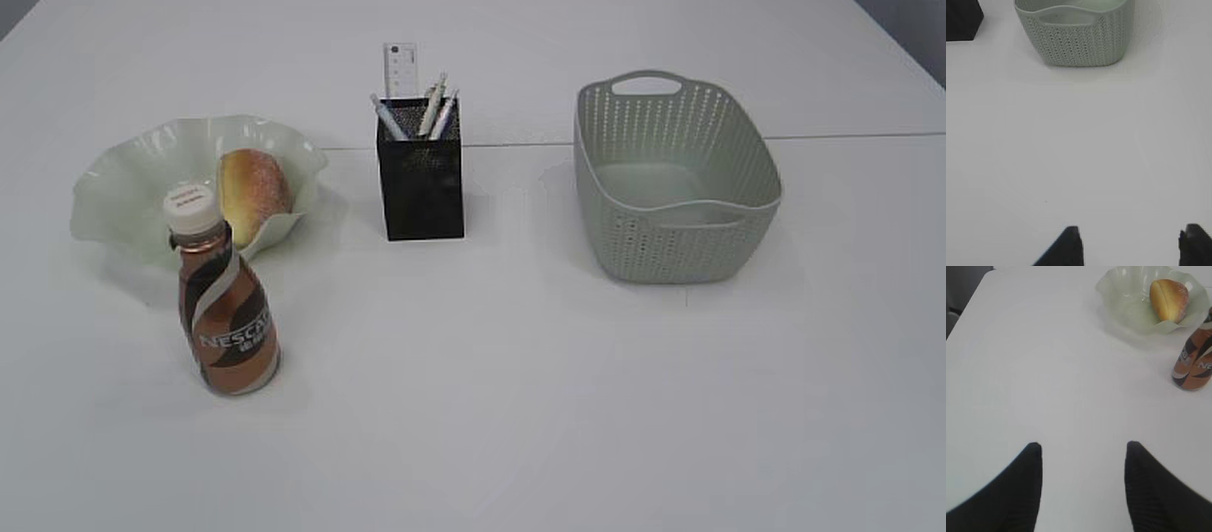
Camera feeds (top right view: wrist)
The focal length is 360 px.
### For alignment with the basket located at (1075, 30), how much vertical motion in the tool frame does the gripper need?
Up by 36 mm.

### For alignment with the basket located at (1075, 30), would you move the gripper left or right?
Left.

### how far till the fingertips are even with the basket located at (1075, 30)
About 380 mm.

